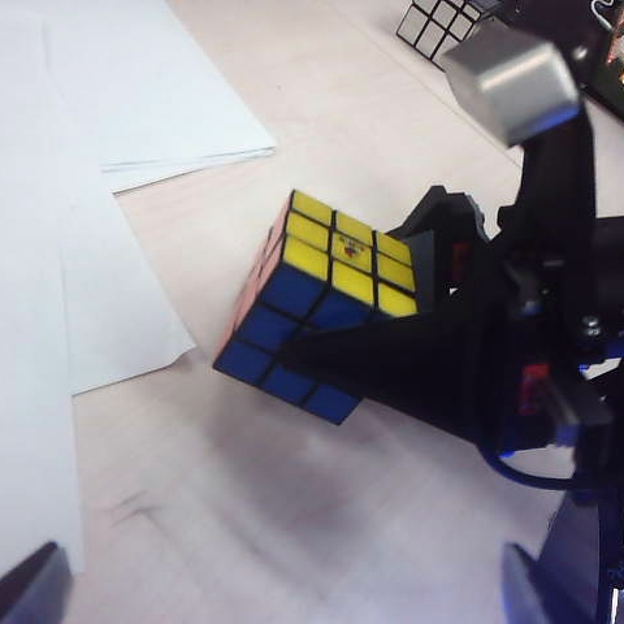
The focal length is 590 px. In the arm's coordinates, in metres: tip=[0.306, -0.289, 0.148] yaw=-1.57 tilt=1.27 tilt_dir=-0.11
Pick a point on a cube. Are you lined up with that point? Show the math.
Cube: pixel (300, 293)
Spot straight below the gripper: below the picture
Gap right in the picture ≈ 0.012 m
Gap up in the picture ≈ 0.107 m
Picture right, in the arm's axes = (cos(yaw), sin(yaw)) = (cos(-1.57), sin(-1.57)) = (0.001, -1.000)
Picture up, in the arm's axes = (-sin(yaw), cos(yaw)) = (1.000, 0.001)
Move = gap right × picture right + gap up × picture up = 0.012 × (0.001, -1.000) + 0.107 × (1.000, 0.001) = (0.107, -0.012) m
New position = tip + move = (0.306, -0.289) + (0.107, -0.012) = (0.413, -0.301) m
Length of the move = √(0.107² + (-0.012)²) = 0.108 m
Lined up (within 0.02 m)? 0.108 ≥ 0.02, so no
